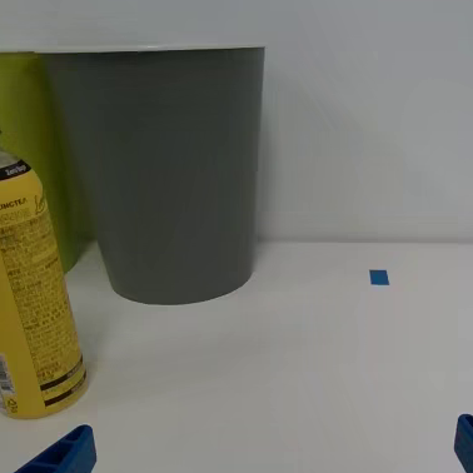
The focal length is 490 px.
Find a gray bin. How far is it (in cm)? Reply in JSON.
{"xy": [165, 173], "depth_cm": 42.0}
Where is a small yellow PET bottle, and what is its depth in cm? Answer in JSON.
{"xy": [21, 298], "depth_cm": 29.8}
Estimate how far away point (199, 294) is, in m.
0.49
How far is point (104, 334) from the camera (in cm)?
43.7
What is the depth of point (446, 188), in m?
0.60
